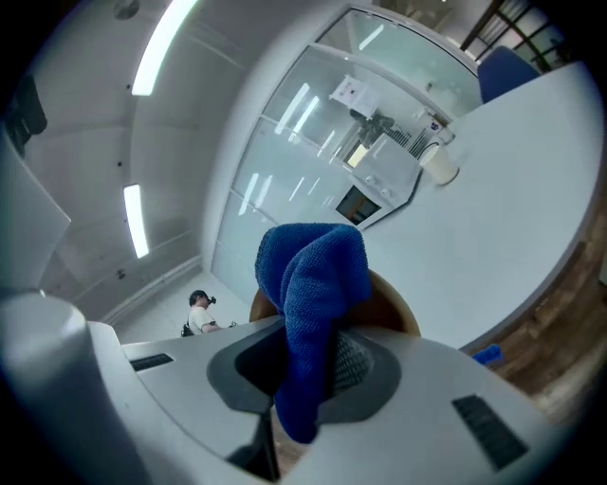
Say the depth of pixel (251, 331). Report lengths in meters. The depth is 0.073 m.
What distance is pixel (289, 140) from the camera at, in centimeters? Roughly 141.7 cm.
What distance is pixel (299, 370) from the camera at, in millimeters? Depth: 74 mm.
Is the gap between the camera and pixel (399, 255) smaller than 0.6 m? yep
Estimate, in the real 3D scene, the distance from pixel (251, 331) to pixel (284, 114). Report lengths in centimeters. Straight line: 199.4 cm.
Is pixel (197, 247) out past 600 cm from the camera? nope
